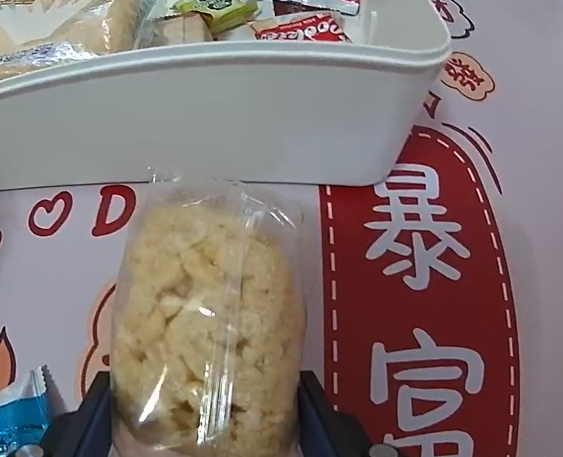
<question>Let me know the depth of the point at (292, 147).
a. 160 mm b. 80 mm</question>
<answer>a. 160 mm</answer>
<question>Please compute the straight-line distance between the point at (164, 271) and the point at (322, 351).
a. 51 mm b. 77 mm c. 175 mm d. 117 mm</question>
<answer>b. 77 mm</answer>
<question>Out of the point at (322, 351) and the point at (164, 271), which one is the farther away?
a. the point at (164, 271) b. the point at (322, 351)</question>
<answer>b. the point at (322, 351)</answer>
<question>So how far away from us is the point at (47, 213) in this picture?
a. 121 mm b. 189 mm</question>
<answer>b. 189 mm</answer>
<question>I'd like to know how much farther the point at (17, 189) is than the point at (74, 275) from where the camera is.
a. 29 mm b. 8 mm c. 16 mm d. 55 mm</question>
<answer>a. 29 mm</answer>
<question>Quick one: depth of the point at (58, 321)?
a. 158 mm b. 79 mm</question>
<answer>a. 158 mm</answer>
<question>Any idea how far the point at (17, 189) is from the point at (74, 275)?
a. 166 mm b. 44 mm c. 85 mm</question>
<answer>c. 85 mm</answer>
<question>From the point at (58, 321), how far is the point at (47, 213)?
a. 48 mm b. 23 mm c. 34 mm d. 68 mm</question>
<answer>d. 68 mm</answer>
